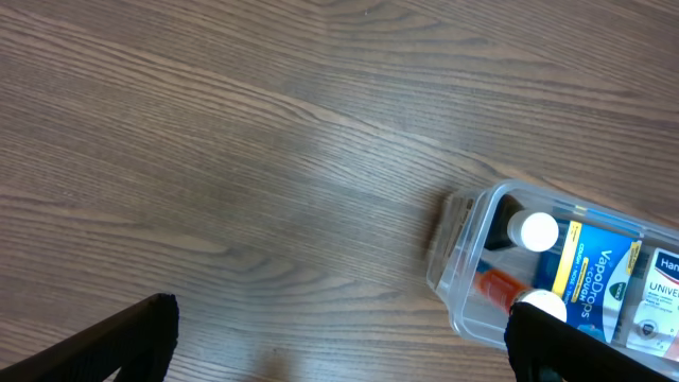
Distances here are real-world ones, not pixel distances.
what is distance between the spot at pixel (590, 302) and the spot at pixel (333, 116) -> 325 millimetres
How far is the spot at pixel (153, 156) from the spot at pixel (661, 22)? -> 559 millimetres
Give the 3D distance separating the spot at pixel (159, 244) and the spot at pixel (300, 173). -> 156 millimetres
How far into the scene is the spot at pixel (300, 173), counting from the camera? -> 348 millimetres
The spot at pixel (661, 22) — depth? -> 378 millimetres
